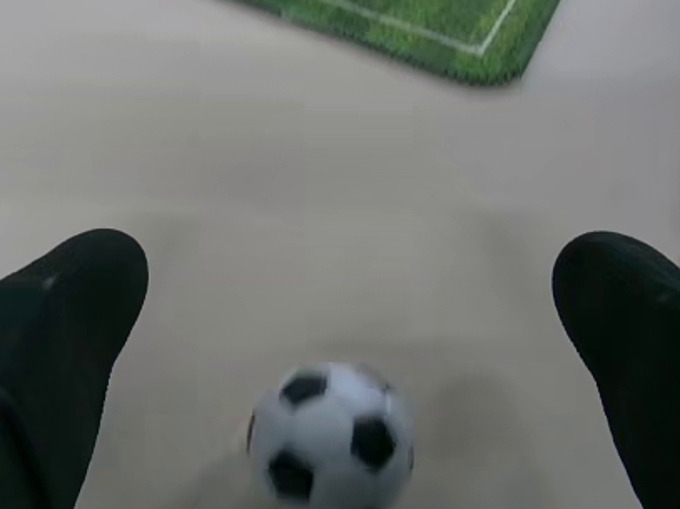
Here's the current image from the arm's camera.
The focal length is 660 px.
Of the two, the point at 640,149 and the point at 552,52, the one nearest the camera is the point at 640,149.
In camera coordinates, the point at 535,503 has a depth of 0.102 m.
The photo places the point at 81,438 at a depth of 0.081 m.
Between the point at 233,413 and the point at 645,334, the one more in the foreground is the point at 645,334.
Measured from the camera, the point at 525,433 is 0.110 m away.
